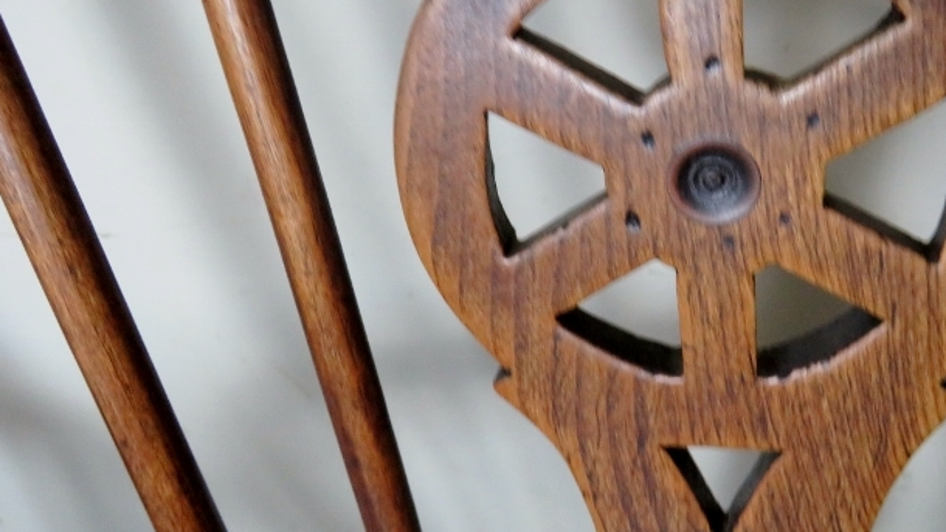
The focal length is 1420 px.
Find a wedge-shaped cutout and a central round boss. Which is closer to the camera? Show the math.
Wedge-shaped cutout: at (802, 8), depth: about 28.3 cm
Central round boss: at (714, 182), depth: about 21.9 cm
Comparison: 21.9 < 28.3
Closer: central round boss
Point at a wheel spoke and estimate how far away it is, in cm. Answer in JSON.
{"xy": [867, 89], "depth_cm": 21.0}
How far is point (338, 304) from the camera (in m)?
0.232
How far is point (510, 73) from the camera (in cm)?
21.4
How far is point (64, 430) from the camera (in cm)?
35.8
